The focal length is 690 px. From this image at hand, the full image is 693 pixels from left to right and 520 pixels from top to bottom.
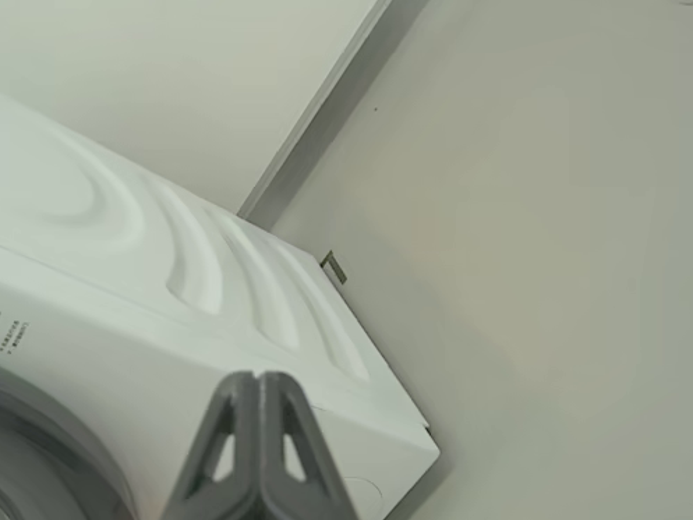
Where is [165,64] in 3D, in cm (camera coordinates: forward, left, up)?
(94.3, 25.0, 26.4)

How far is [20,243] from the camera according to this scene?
18.12 inches

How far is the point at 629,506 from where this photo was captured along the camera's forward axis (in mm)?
513

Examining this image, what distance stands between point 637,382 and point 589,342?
5.7cm

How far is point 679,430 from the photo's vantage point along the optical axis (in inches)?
20.19

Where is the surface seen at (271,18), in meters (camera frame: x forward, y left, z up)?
(0.961, 0.108, 0.319)

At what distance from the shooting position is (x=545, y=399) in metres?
0.605

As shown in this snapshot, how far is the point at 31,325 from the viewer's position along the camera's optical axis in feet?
1.391

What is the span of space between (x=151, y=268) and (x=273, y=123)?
50.9 centimetres

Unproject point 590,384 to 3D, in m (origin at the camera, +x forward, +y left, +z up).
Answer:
(0.581, -0.195, -0.102)

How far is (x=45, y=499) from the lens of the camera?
1.455 ft

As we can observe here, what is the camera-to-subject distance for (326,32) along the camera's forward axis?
0.991 meters

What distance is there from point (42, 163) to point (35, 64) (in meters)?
0.358

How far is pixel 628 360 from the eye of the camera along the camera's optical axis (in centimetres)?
56.8

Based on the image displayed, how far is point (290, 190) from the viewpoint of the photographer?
3.555ft
